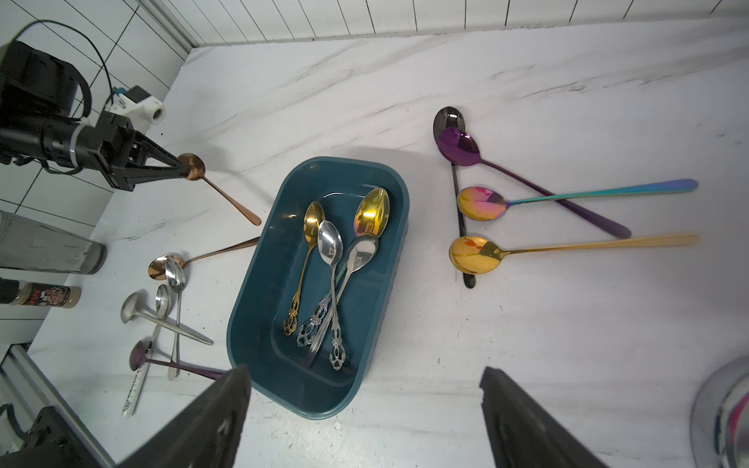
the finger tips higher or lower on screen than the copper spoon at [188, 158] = lower
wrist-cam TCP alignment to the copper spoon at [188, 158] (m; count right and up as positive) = (-0.265, +0.007)
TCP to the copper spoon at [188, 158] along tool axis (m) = 0.333
